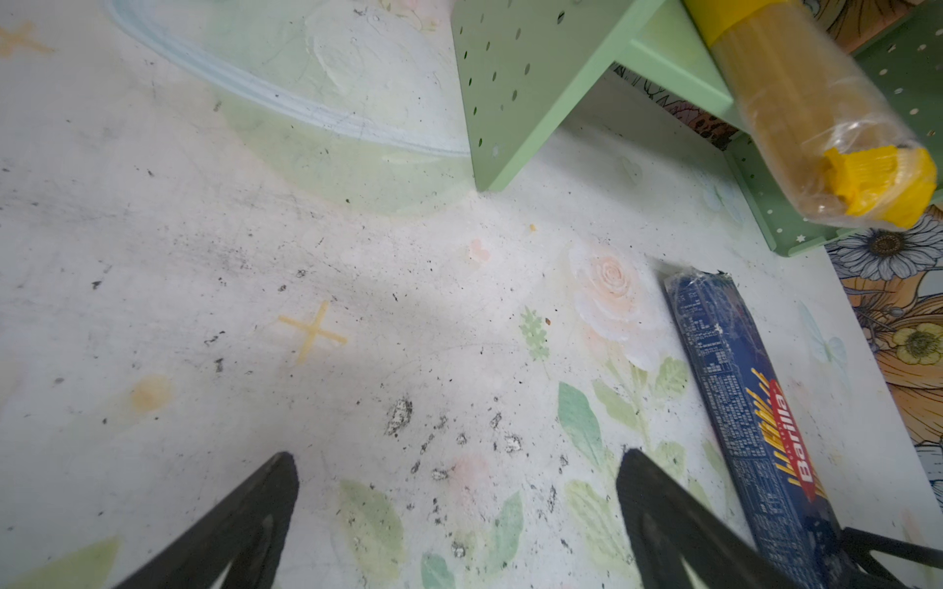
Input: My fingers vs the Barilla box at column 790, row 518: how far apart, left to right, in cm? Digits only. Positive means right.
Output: +23.4
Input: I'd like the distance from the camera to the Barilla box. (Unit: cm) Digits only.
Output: 23.2
